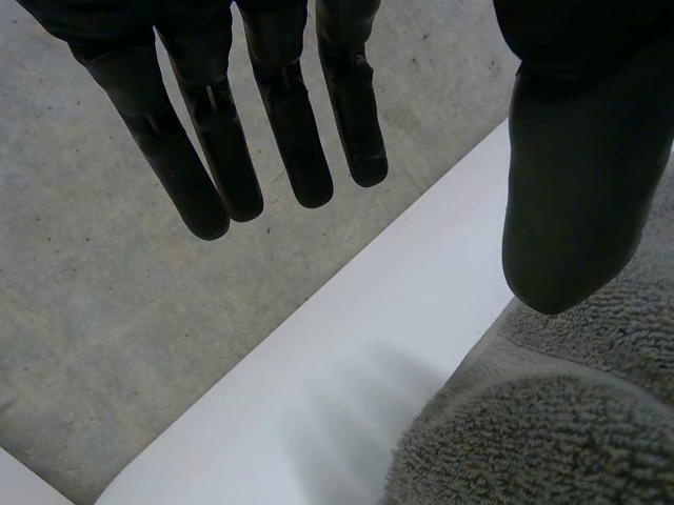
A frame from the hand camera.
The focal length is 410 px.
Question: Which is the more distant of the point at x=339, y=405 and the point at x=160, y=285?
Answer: the point at x=160, y=285

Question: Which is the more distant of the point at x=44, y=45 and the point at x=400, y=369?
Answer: the point at x=44, y=45

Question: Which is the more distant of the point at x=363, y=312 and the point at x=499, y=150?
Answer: the point at x=499, y=150

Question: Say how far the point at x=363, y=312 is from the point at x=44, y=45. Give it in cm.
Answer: 42.7 centimetres

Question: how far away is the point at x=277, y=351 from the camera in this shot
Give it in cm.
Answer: 44.4 centimetres

